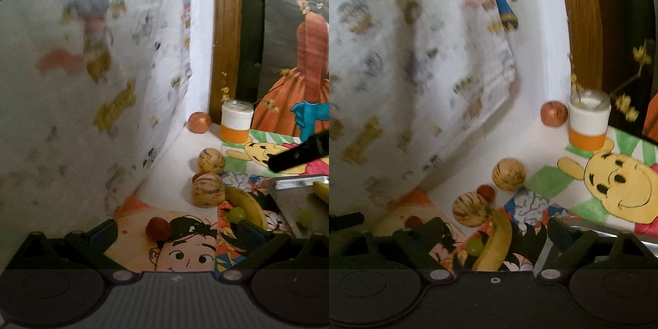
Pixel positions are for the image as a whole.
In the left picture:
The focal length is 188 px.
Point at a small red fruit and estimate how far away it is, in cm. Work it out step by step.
Pixel: (158, 227)
Endpoints: (148, 222), (169, 239)
Apparent size = √((169 - 148)² + (239 - 222)²) = 27 px
Actual size ≈ 3.3 cm
Depth = focal length · actual size / apparent size = 188 · 3.3 / 27 = 23.0 cm
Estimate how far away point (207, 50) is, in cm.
45.4
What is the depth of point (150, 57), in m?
0.19
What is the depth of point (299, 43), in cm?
48.5
